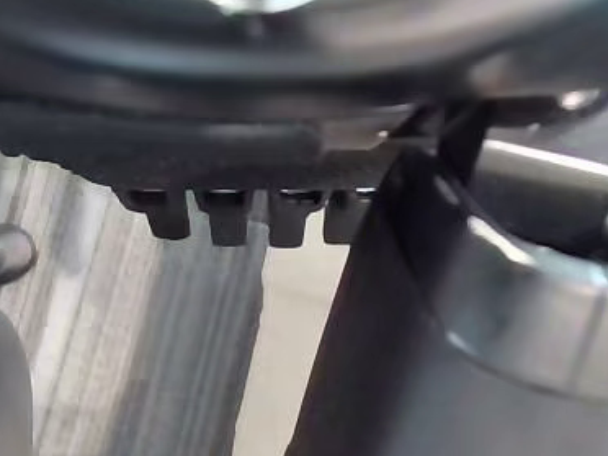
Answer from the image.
the surface at column 89, row 308 to the surface at column 412, row 384 dist: 0.549 m.
camera proximity the surface at column 54, row 419 vs the surface at column 211, row 77: The surface at column 211, row 77.
the surface at column 89, row 308 depth from viewpoint: 0.532 m.
the surface at column 143, row 322 vs the surface at column 373, row 226 depth delta: 0.488 m.
depth to the surface at column 412, row 384: 0.053 m.
distance between the surface at column 2, row 126 and the surface at column 143, row 322: 0.535 m.
